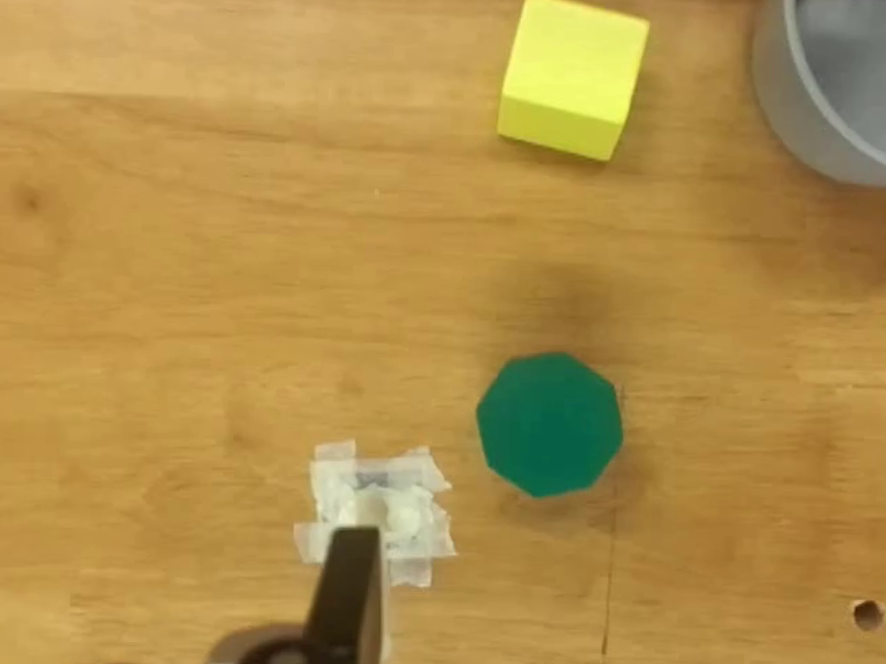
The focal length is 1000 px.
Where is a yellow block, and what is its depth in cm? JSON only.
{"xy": [579, 40], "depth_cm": 26.1}
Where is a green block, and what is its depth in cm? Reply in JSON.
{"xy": [548, 405], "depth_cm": 25.9}
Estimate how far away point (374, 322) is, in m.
0.300
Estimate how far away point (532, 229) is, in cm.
29.5
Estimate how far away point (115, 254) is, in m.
0.301
